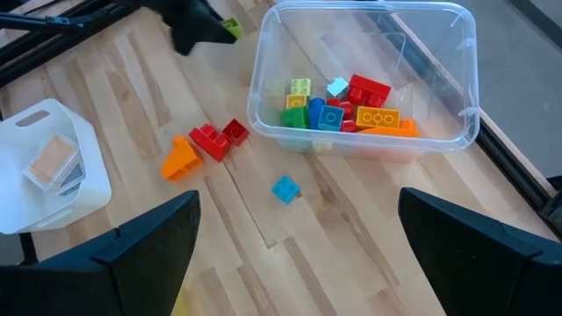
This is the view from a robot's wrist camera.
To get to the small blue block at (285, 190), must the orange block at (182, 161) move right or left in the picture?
Right.

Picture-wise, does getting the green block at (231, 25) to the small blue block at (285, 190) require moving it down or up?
Down.

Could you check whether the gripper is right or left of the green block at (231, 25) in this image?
Right.

